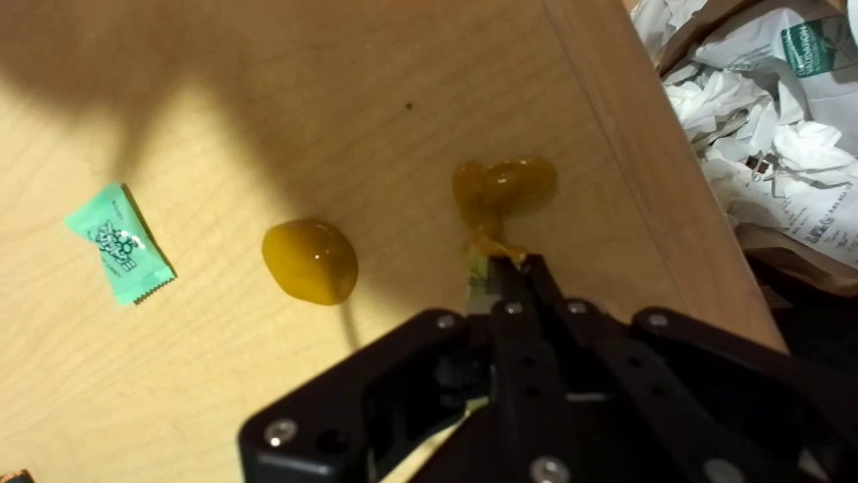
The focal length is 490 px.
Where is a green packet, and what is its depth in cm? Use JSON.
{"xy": [124, 242], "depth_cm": 24.9}
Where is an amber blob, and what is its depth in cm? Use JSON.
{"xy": [312, 263], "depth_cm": 21.6}
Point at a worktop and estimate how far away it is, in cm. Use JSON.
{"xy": [200, 395], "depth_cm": 26.1}
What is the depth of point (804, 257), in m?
0.476
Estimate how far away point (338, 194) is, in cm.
21.5
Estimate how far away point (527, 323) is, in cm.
12.2
